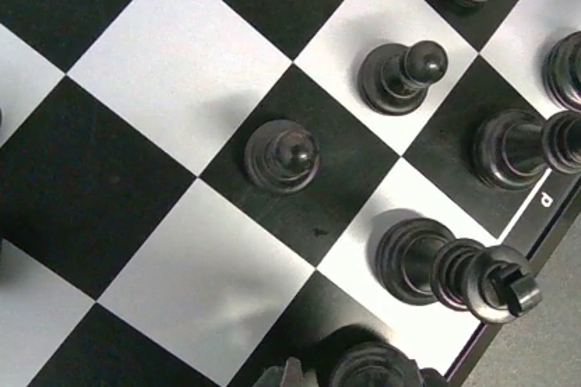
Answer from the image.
i wonder if the black pawn at pixel x=397, y=76 is wider than 1 in
Answer yes or no. no
